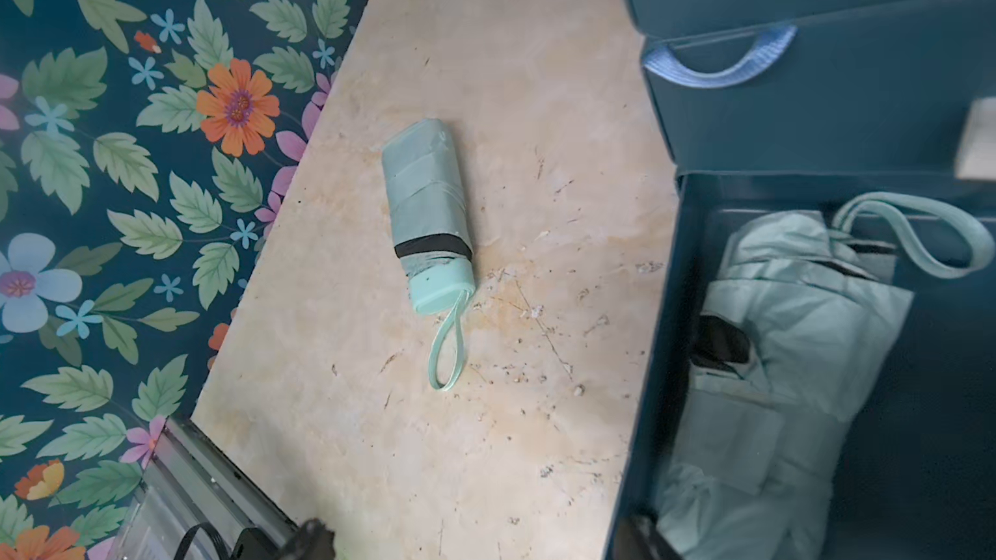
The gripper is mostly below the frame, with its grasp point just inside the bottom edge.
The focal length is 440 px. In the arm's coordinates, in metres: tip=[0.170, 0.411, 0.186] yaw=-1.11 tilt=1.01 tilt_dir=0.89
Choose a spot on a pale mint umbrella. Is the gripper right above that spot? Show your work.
Pale mint umbrella: at (778, 386)
Where the gripper would land: (645, 520)
Offset right in the picture: about 0.069 m
Offset up in the picture: about 0.047 m
Picture right, in the arm's axes = (cos(yaw), sin(yaw)) = (cos(-1.11), sin(-1.11)) = (0.445, -0.896)
Picture up, in the arm's axes = (-sin(yaw), cos(yaw)) = (0.896, 0.445)
Move = offset right * picture right + offset up * picture up = 0.069 * (0.445, -0.896) + 0.047 * (0.896, 0.445) = (0.073, -0.041) m
Target = tip + move = (0.170, 0.411) + (0.073, -0.041) = (0.243, 0.370) m
Distance to move = sqrt(0.073^2 + (-0.041)^2) = 0.084 m
Lined up (within 0.02 m)? 0.084 >= 0.02, so no
